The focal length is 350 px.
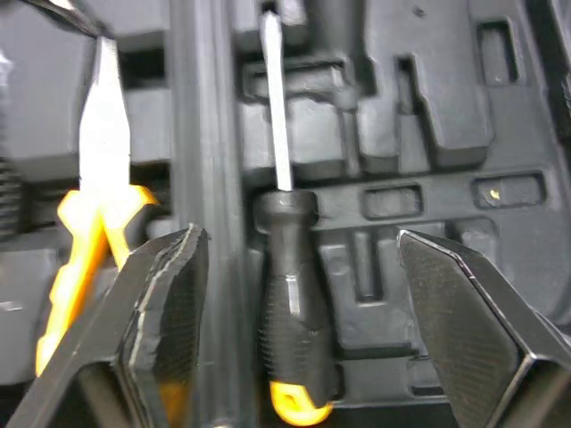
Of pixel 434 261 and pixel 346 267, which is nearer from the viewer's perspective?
pixel 434 261

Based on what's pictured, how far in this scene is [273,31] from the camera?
0.140m

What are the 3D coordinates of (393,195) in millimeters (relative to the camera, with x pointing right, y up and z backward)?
(43, 7, -139)

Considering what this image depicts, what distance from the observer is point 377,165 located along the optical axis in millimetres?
133

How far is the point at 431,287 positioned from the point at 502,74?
0.101 metres

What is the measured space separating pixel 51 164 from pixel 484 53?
0.181m

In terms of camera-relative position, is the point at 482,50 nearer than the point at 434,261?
No

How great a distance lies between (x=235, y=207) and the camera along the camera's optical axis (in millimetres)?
133

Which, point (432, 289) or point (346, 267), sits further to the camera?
point (346, 267)

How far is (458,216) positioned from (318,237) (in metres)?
0.054

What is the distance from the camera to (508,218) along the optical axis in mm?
131

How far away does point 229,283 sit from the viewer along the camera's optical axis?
5.12 inches

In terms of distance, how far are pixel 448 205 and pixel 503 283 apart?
0.235 ft

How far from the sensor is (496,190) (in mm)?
134

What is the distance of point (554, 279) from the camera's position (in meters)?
0.126

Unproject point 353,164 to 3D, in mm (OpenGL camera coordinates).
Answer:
(27, 18, -135)

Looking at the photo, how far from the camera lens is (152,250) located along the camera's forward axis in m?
0.078

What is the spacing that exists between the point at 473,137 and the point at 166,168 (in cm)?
11.7

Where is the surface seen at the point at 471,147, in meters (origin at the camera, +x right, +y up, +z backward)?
(0.069, 0.024, -0.128)

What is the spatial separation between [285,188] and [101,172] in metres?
0.075

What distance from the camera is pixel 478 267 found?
7.2 cm
